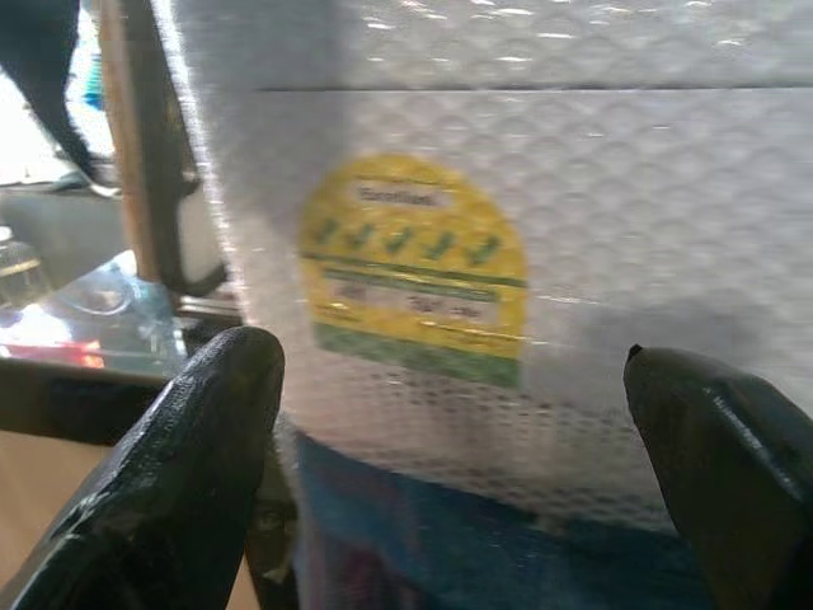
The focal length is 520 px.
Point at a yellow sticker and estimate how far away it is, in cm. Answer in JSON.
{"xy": [414, 266], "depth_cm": 16.5}
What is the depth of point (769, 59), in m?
0.114
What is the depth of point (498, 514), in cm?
23.4
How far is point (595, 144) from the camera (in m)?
0.130
